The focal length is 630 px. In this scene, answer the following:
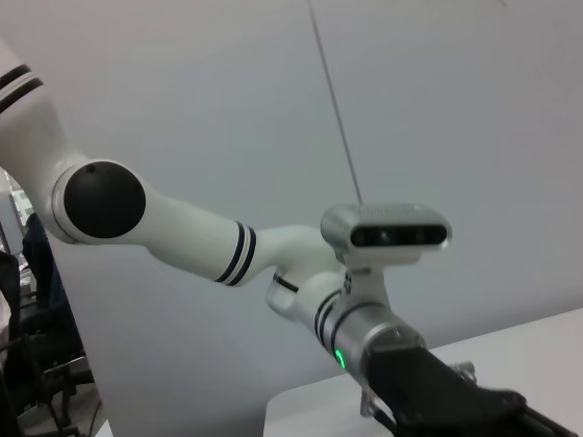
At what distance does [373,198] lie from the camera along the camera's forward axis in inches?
32.63

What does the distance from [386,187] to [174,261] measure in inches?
15.08

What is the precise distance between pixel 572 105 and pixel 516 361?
0.345 metres

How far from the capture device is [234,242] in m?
0.533

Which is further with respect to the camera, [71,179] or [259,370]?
[259,370]

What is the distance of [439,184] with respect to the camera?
0.830 metres

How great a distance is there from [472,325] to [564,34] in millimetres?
401

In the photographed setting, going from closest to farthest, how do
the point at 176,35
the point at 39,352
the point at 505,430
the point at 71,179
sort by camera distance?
1. the point at 505,430
2. the point at 71,179
3. the point at 176,35
4. the point at 39,352

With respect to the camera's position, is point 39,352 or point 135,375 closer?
point 135,375

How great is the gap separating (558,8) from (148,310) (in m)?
0.659

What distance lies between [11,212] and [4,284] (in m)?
0.994

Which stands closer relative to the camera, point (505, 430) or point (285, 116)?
point (505, 430)

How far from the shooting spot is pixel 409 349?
0.456m

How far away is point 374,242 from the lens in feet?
1.566

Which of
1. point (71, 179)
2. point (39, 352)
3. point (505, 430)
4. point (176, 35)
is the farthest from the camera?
point (39, 352)

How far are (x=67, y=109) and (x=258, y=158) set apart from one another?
243 millimetres

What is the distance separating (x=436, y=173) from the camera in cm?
82.8

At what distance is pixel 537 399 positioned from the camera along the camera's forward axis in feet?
2.085

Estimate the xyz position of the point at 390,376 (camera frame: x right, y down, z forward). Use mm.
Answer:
(68, 108, 429)

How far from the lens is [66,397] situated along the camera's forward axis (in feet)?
8.718

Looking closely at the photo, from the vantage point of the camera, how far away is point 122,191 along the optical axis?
47.8 centimetres

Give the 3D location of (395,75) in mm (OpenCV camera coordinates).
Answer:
(133, -184, 810)

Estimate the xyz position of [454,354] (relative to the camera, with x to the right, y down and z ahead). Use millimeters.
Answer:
(210, 176, 809)
